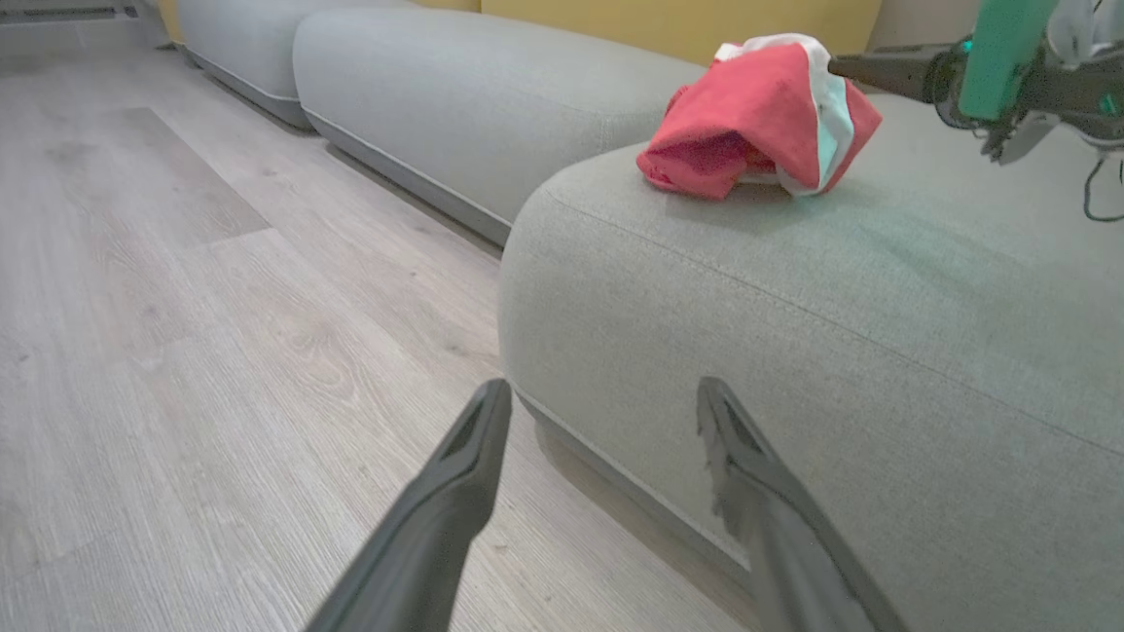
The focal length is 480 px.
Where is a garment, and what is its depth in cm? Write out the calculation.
Location: (773, 123)
Edge pixels: (699, 195), (827, 65)
Span in pixels = √((827 - 699)² + (195 - 65)²) = 182 px
Physical span ≈ 13.7 cm
Depth = focal length · physical span / span in pixels = 480 · 13.7 / 182 = 36.1 cm
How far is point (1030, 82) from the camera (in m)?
0.278
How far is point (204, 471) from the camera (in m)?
0.535
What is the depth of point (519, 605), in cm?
46.6
